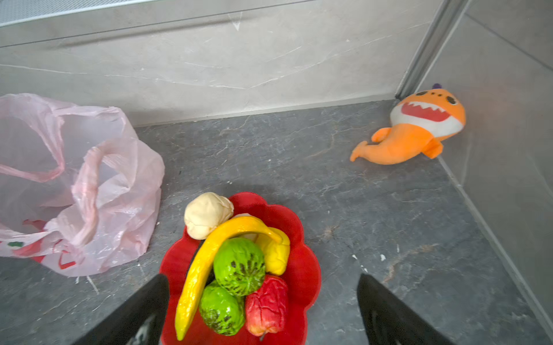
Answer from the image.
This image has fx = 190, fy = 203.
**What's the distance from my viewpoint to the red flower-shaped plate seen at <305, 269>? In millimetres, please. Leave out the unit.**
310

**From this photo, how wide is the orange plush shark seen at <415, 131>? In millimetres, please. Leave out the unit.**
126

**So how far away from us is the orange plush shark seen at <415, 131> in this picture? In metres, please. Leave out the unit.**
0.392

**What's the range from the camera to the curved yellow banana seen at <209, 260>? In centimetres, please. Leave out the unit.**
28.4

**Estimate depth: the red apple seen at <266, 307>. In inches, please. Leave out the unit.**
10.3

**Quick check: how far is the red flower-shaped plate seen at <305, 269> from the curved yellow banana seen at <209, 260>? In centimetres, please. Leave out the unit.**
15.1

